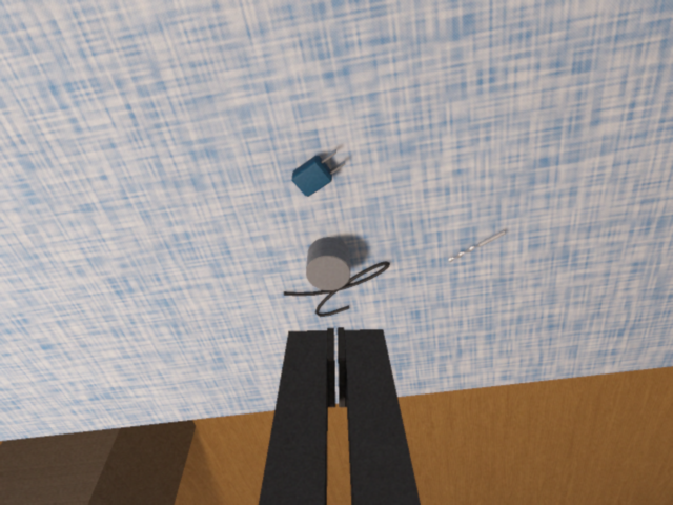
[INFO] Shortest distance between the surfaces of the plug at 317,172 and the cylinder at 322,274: 2.1 inches
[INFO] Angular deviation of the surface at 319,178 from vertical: 89 deg
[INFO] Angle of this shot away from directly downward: 36 deg
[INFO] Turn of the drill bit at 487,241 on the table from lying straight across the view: 35 deg
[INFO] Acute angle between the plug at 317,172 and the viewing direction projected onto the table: 53 deg
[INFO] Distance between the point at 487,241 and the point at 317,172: 7.1 inches
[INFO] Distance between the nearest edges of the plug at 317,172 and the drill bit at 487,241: 5.8 inches
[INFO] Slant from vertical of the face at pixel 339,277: 90 deg
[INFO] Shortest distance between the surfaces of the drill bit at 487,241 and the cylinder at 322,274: 3.9 inches
